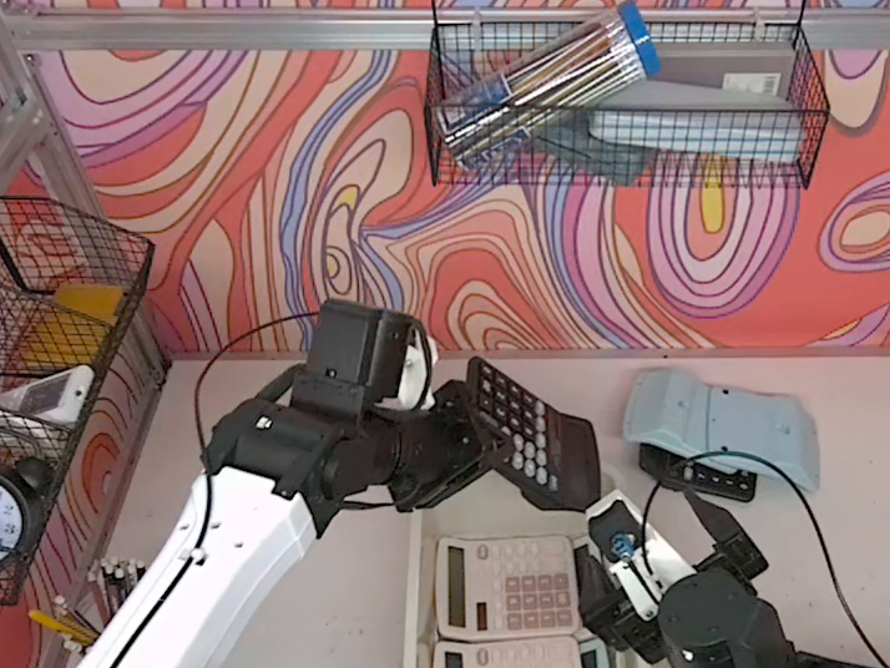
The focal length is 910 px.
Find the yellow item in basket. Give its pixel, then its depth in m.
(70, 332), 0.796 m
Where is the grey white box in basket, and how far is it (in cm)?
(702, 97), 89.9 cm
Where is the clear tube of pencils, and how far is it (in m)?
(587, 66), 0.799 m
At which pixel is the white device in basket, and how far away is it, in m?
(60, 396), 0.741 m
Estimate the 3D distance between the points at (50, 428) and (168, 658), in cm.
35.7
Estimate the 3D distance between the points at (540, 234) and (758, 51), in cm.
34.0
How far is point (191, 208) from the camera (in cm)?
109.4
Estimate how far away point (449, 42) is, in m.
0.900
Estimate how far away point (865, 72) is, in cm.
97.8
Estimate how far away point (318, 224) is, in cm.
111.4
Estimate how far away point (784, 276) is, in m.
1.180
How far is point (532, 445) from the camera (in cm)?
80.2
